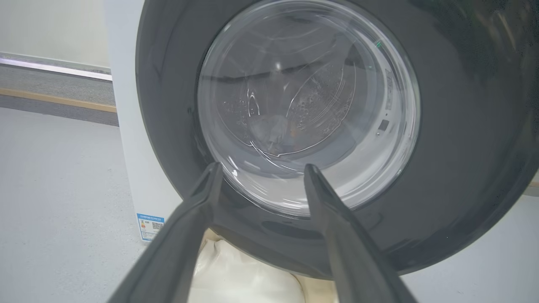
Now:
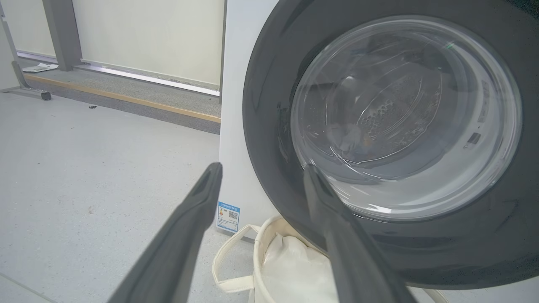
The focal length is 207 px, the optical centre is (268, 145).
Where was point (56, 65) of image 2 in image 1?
out of view
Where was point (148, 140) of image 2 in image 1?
[53, 144]
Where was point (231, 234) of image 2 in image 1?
hidden
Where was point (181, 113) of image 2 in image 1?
[97, 109]
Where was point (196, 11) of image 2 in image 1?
out of view
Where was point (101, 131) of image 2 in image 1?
out of view
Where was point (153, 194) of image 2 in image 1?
[59, 211]
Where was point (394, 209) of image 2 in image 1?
hidden
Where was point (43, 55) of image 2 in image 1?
out of view
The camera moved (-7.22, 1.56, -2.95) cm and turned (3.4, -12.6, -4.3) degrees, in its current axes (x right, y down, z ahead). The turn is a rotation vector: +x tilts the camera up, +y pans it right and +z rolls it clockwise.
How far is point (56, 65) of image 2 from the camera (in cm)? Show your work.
Match in image 1: out of view, so can't triangulate
Estimated depth ≈ 118.8 cm
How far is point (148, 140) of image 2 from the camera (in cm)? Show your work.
Match in image 1: (53, 144)
Lens distortion: too large to triangulate
Estimated depth ≈ 86.7 cm
